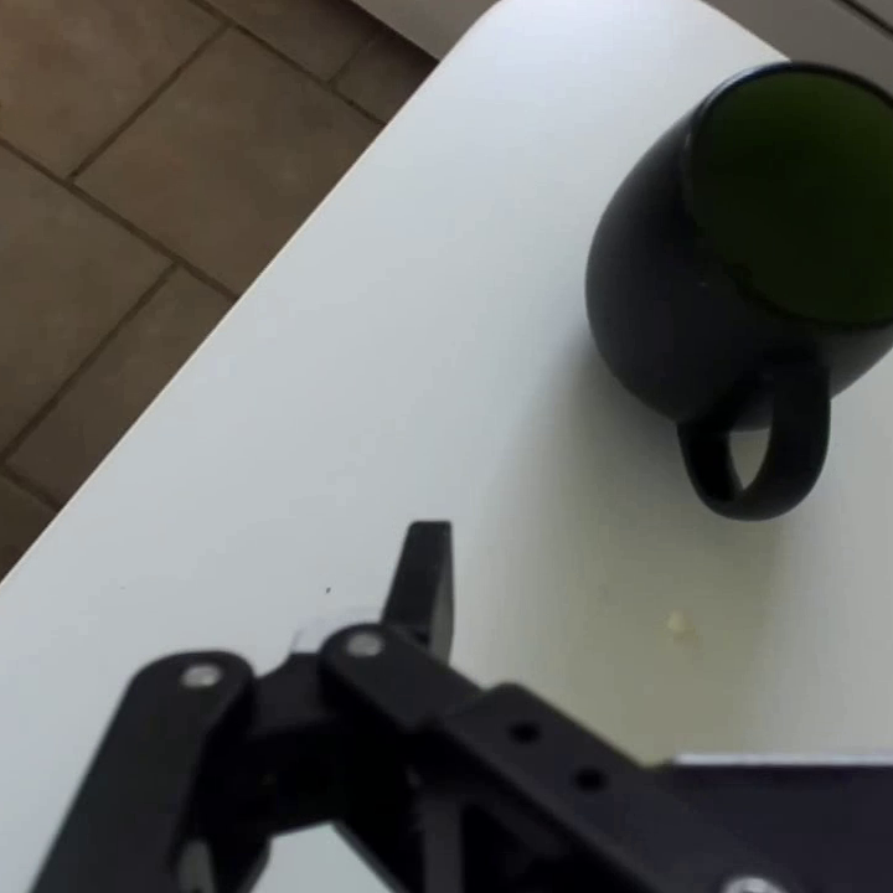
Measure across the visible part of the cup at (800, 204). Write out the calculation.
Actual size: about 12.2 cm
Edge pixels: (665, 415), (876, 87)
Size in the image = sqrt((876 - 665)^2 + (415 - 87)^2) = 390 px
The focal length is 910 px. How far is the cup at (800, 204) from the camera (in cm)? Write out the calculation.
Depth = focal length * actual size / size in the image = 910 * 12.2 / 390 = 28.5 cm
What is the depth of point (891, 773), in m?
0.10
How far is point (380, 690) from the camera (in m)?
0.11
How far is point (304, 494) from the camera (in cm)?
31.7
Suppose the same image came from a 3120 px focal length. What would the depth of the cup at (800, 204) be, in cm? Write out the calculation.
Depth = focal length * actual size / size in the image = 3120 * 12.2 / 390 = 97.6 cm
